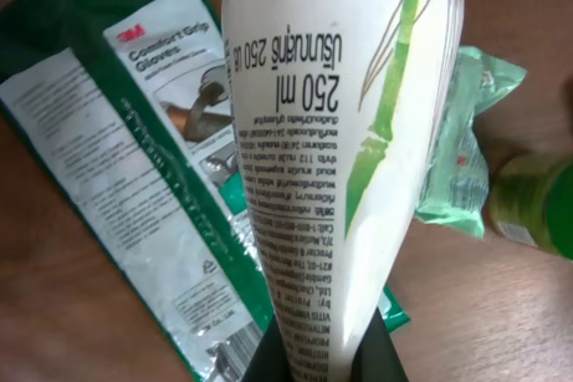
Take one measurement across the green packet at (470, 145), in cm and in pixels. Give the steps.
True size ≈ 10.9 cm
Edges: (449, 225), (494, 57)
Size in pixels = √((494 − 449)² + (225 − 57)²) = 174 px
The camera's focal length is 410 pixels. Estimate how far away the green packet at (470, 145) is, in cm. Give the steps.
Distance from the camera = focal length × true size / size in pixels = 410 × 10.9 / 174 = 25.7 cm
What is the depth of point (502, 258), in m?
0.29
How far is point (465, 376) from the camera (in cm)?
29.4
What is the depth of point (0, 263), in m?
0.24
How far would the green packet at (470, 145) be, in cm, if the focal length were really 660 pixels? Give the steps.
Distance from the camera = focal length × true size / size in pixels = 660 × 10.9 / 174 = 41.3 cm
